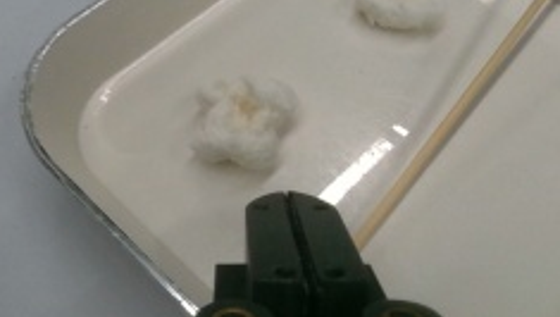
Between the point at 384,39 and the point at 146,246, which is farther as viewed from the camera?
the point at 384,39

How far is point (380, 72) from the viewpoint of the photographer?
14.7cm

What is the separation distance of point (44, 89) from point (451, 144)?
0.100 meters

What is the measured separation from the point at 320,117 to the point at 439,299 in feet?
0.173

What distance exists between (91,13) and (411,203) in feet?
0.294

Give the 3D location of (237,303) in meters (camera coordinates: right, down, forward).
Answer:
(-0.006, 0.021, 0.071)

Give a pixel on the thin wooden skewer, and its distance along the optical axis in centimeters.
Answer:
(470,94), 14.6 centimeters

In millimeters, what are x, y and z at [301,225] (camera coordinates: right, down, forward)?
(3, 12, 89)

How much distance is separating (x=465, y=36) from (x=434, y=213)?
5.9cm

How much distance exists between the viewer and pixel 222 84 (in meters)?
0.125

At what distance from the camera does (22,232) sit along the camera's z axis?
114 mm

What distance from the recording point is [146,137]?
0.129 meters

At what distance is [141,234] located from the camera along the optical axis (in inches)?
4.42

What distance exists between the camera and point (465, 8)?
0.533 ft

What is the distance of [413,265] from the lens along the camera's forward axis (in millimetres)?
118

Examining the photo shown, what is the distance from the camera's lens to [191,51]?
0.473 feet

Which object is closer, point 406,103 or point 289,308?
point 289,308

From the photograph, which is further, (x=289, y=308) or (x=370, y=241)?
(x=370, y=241)
